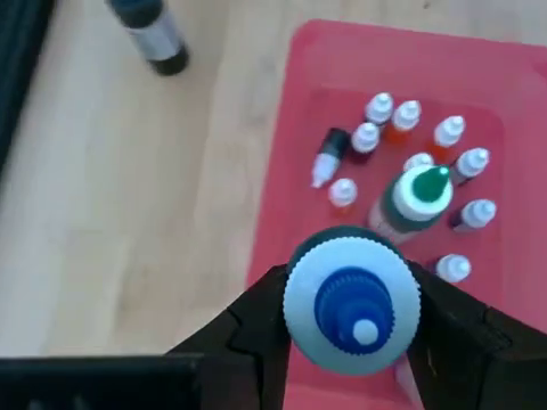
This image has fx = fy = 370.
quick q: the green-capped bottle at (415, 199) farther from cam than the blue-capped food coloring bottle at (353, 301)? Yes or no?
yes

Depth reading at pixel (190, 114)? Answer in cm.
It's roughly 30.7 cm from the lens.

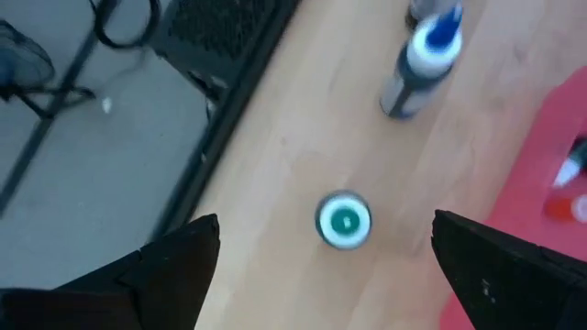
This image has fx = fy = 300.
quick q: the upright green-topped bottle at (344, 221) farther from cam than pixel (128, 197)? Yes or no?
no

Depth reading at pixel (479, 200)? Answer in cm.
It's roughly 23.6 cm from the lens.

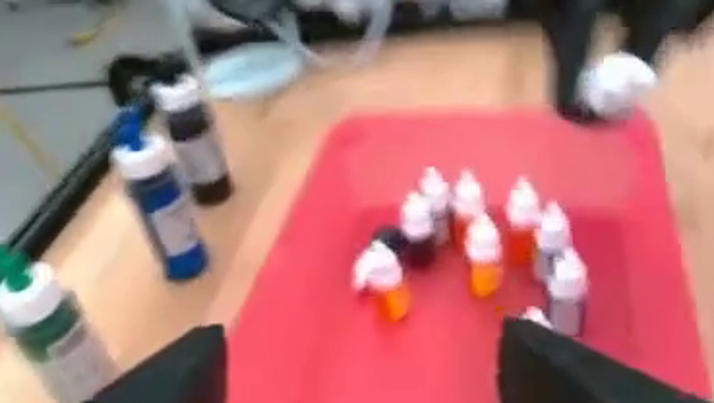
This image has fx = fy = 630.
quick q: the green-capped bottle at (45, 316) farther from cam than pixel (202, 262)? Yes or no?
no

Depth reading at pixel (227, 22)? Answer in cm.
It's roughly 54.7 cm from the lens.

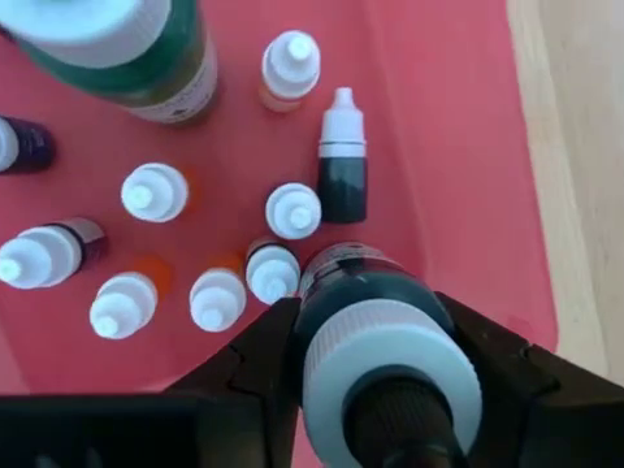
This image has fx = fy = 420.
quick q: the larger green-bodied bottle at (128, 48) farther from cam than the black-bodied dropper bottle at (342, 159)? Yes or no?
no

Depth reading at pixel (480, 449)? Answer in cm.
It's roughly 7.3 cm from the lens.

